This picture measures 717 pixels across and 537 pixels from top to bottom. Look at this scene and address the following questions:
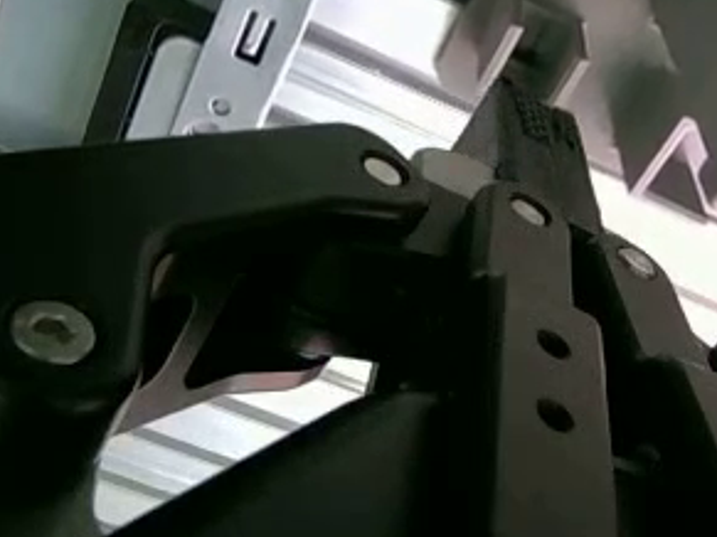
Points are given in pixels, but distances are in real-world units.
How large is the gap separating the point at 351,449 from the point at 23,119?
171 millimetres

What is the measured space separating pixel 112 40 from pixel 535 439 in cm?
16.2

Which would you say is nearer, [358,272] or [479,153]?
[358,272]

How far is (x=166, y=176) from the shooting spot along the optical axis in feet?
0.327

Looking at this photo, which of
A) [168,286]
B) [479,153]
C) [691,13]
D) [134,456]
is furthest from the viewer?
[134,456]

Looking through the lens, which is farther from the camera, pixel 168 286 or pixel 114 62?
pixel 114 62

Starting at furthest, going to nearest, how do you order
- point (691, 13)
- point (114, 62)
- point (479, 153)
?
point (691, 13)
point (114, 62)
point (479, 153)

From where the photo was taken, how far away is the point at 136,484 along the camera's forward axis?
0.533m

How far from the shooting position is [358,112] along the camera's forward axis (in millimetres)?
395

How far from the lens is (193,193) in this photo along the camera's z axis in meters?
0.099

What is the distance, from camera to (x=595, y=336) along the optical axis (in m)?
0.099

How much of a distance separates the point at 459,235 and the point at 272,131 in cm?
2.6

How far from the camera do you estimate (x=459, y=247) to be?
119 mm

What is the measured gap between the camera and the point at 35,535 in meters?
0.075

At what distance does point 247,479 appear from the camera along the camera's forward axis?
7.6 cm

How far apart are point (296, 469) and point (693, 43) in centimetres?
27.1

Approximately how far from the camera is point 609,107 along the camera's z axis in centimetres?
37.5

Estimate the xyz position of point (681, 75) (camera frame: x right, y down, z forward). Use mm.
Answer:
(105, -63, 306)

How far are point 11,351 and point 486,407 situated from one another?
0.037 m

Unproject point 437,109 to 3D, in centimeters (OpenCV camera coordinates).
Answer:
(3.2, -6.4, 39.0)

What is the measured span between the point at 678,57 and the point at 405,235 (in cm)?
23.1

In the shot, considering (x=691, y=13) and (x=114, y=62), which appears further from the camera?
(x=691, y=13)

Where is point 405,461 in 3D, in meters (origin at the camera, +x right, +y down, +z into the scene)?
(0.004, 0.016, 0.084)
